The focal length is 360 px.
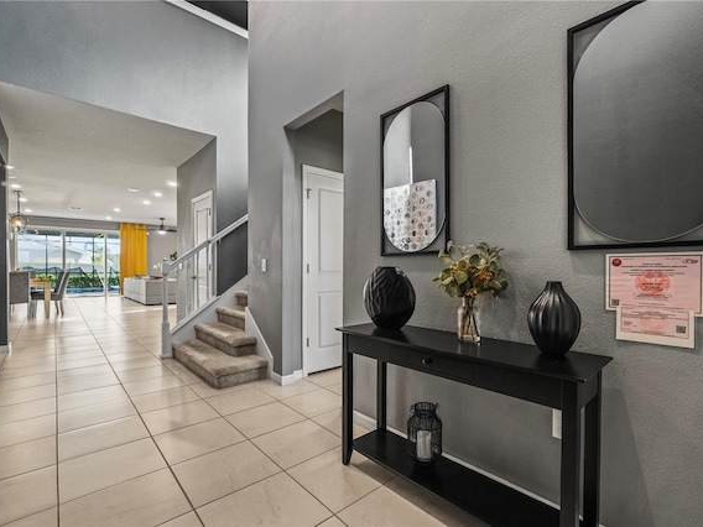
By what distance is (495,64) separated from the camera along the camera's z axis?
171 centimetres

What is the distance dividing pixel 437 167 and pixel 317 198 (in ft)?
5.96

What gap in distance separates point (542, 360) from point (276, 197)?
269cm

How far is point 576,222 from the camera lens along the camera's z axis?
4.76ft

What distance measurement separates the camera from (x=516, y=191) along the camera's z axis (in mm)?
1633

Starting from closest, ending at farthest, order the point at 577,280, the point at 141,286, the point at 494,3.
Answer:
the point at 577,280
the point at 494,3
the point at 141,286

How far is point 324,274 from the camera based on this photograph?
3.65 m

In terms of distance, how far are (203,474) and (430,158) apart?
6.92ft

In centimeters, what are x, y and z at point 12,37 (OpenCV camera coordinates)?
(-337, -225, 367)

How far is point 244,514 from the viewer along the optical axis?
162 centimetres

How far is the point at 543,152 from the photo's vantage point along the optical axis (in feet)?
5.05

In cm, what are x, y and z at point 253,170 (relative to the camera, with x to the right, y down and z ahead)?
(-102, -97, 375)

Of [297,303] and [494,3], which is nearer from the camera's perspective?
[494,3]

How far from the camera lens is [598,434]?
133 centimetres

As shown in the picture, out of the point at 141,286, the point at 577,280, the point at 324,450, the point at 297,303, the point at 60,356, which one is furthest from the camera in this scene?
the point at 141,286

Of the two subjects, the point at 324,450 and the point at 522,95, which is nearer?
the point at 522,95

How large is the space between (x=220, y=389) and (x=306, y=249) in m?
1.47

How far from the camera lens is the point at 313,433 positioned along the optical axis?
2.38 meters

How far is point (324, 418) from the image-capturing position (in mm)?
2602

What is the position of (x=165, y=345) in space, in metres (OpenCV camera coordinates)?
(-2.16, 0.96, 4.23)

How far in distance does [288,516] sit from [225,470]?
0.54 meters

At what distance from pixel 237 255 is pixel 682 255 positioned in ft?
16.0

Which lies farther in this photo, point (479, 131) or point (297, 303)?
point (297, 303)
